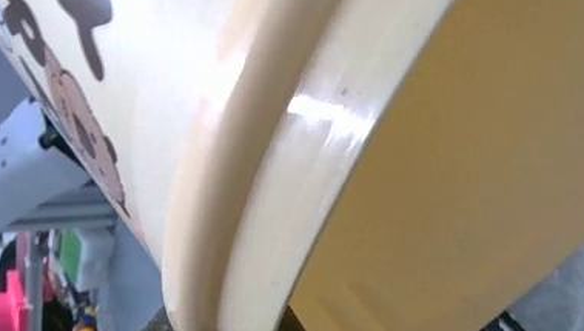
The point at (x=74, y=203) is it farther from camera than the point at (x=227, y=233)? Answer in JSON.
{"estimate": true}
what is distance of the point at (x=241, y=59) to the camera
Measure in millimetres. A rough figure will do. Answer in JSON.
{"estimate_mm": 74}
If I'm looking through this camera, how far away is the point at (x=365, y=103)? Measure in millimetres. A rough figure will do. Answer in JSON.
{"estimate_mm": 72}
How far back from the lens is the point at (x=325, y=188)? Measure in millimetres. A rough figure will do. Answer in JSON.
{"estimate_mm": 78}
Give me the depth of the point at (x=77, y=307). Measure in millimetres. A rough figure will do. Answer in JSON.
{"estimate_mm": 963}
Depth estimate for the point at (x=134, y=28), please. Measure in millimetres. A rough figure will do. Answer in JSON.
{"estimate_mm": 89}
